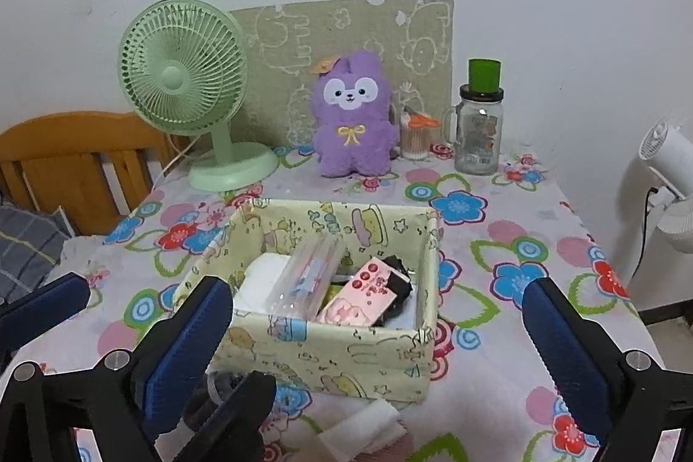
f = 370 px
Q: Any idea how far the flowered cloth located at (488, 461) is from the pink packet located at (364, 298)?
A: 0.168 m
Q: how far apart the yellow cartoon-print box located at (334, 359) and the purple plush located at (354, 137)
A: 0.400 m
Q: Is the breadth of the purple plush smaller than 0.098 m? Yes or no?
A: no
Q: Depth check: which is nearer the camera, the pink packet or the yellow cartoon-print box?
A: the yellow cartoon-print box
